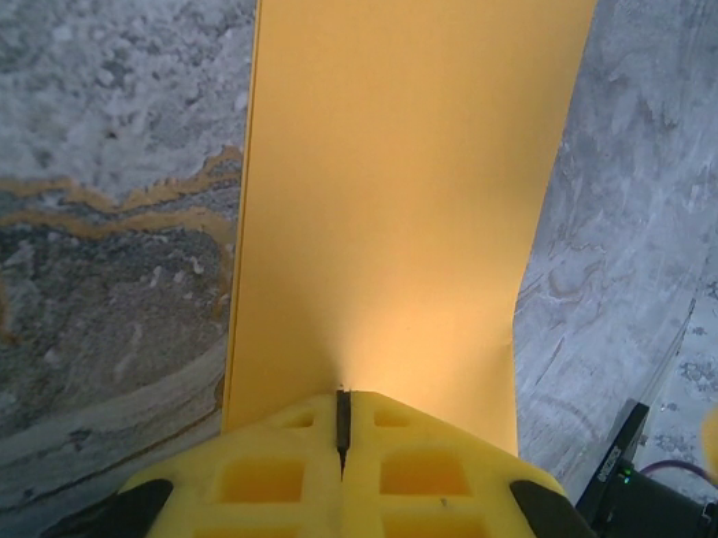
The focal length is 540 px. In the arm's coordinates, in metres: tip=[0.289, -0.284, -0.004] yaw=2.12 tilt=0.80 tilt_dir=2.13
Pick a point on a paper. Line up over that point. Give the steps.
Paper: at (422, 19)
Spot straight below the gripper: (329, 418)
Offset right in the image ≈ 0.019 m
Offset up in the image ≈ 0.064 m
Image right, in the arm's axes = (cos(yaw), sin(yaw)) = (cos(2.12), sin(2.12)) = (-0.522, 0.853)
Image up, in the arm's axes = (-sin(yaw), cos(yaw)) = (-0.853, -0.522)
Move = offset right × image right + offset up × image up = 0.019 × (-0.522, 0.853) + 0.064 × (-0.853, -0.522) = (-0.065, -0.017) m
Goal = tip + move = (0.289, -0.284) + (-0.065, -0.017) = (0.224, -0.301) m
Length of the move = √((-0.065)² + (-0.017)²) = 0.067 m
Lined up already (within 0.02 m)? 0.067 ≥ 0.02, so no
